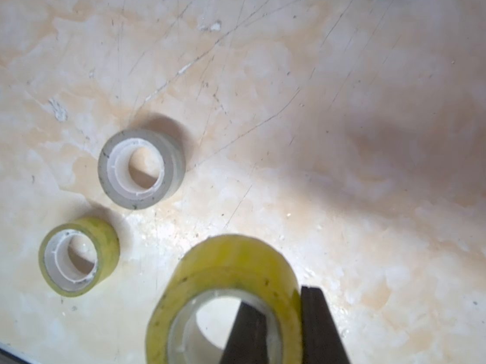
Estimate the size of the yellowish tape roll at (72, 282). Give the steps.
Real size: about 4.0 cm
Opposite edges: (64, 224), (94, 285)
Size in the image = sqrt((94 - 64)^2 + (285 - 224)^2) = 68 px
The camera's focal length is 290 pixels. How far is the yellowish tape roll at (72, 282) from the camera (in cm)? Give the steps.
Distance from the camera = focal length * real size / size in the image = 290 * 4.0 / 68 = 17.1 cm
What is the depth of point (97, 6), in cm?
19.6
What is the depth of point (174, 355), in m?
0.076
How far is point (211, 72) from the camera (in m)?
0.193
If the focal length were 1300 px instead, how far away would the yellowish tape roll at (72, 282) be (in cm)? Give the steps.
Distance from the camera = focal length * real size / size in the image = 1300 * 4.0 / 68 = 76.5 cm
